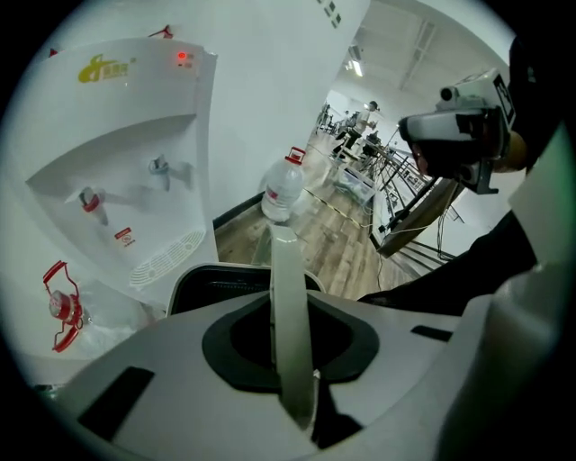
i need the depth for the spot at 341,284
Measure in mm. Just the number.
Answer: 854
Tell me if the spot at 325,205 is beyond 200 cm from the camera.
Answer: no
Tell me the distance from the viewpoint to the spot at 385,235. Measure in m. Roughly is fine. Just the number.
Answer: 1.19
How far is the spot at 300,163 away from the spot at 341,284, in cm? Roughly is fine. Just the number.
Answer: 83
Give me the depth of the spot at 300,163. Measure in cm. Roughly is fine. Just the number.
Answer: 77
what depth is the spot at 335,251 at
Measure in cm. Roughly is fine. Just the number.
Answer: 102
